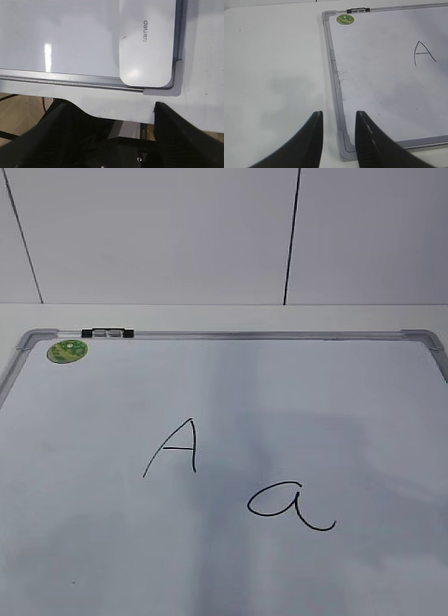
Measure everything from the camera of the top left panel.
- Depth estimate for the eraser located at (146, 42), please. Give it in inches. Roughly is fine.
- 8 inches.
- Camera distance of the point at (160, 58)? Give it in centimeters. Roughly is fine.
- 20 centimeters.
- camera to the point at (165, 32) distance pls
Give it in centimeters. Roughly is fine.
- 19 centimeters.
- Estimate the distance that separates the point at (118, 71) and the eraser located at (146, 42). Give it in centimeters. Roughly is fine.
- 6 centimeters.
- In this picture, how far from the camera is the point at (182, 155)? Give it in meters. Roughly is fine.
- 0.08 meters.
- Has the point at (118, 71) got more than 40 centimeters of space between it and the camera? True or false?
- False.
